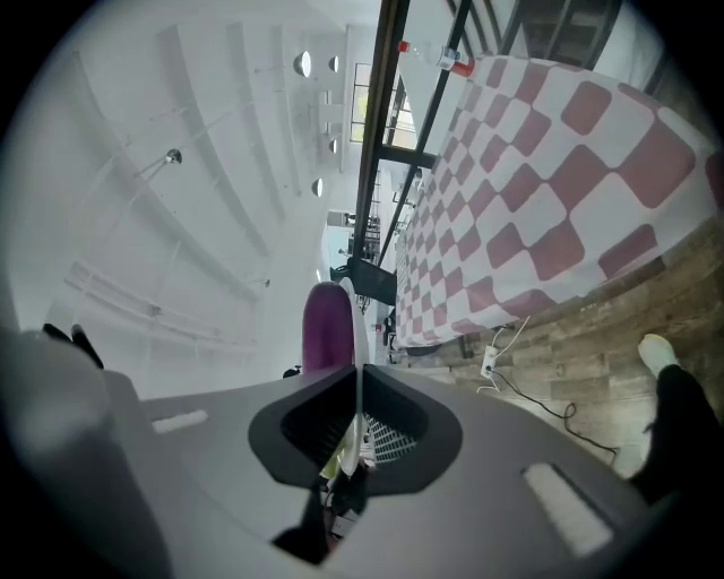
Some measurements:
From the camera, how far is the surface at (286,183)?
~14.7 feet
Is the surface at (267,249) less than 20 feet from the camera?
yes
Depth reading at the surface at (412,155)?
~2.2 feet
